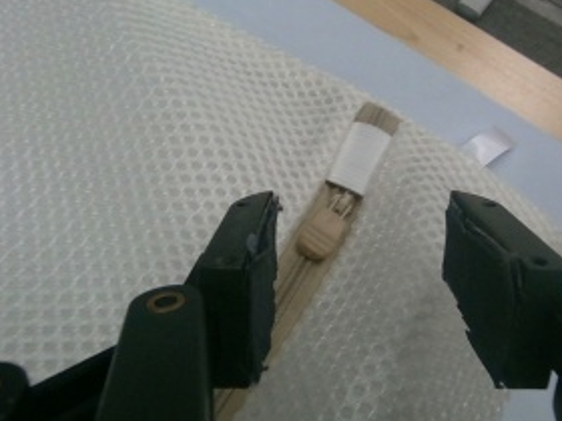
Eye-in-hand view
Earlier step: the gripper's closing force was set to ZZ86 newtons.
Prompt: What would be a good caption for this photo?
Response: A dark gripper reaches over a tan zipper on white mesh fabric.

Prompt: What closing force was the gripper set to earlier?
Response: ZZ86 newtons

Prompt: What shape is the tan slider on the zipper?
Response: Rounded, roughly oval

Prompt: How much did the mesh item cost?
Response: The photo doesn't show a price, so I can't tell what it cost.

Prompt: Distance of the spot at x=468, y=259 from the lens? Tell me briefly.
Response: From where the picture was taken, the spot at x=468, y=259 is about 8.5 centimetres away.

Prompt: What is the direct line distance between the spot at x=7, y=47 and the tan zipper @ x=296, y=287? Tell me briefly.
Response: The spot at x=7, y=47 and the tan zipper @ x=296, y=287 sit about 11.9 centimetres from each other.

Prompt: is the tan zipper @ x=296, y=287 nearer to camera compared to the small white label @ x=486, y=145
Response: Yes.

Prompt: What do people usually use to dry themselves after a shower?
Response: A towel

